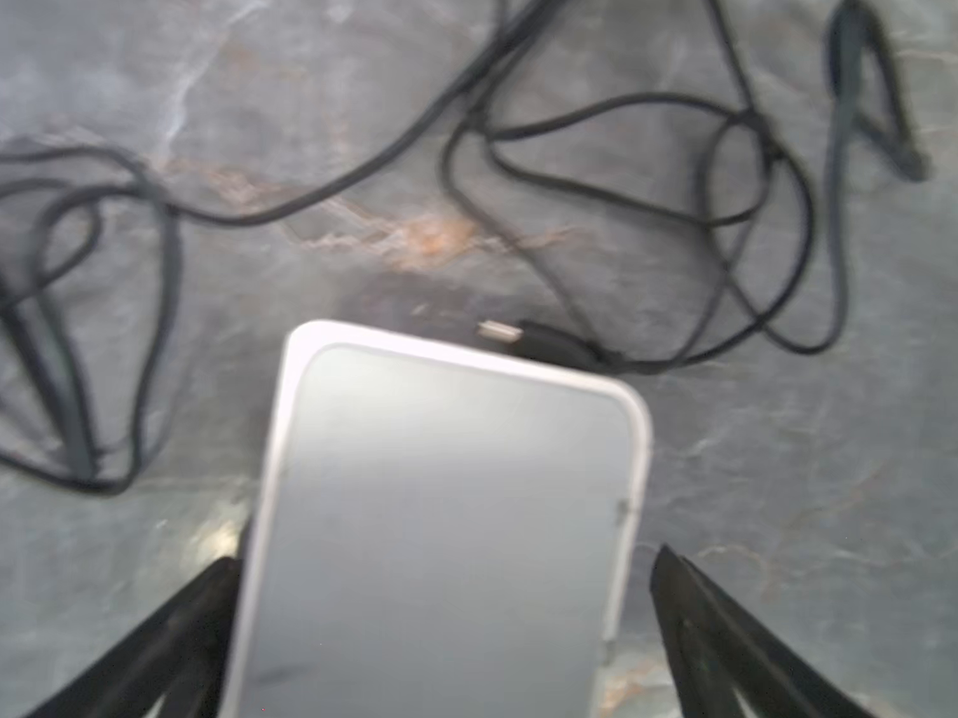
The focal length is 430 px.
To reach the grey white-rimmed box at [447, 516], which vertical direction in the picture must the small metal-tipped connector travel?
down
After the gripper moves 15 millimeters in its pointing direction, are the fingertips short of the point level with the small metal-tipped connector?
Yep
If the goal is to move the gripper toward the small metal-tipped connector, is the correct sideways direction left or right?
right
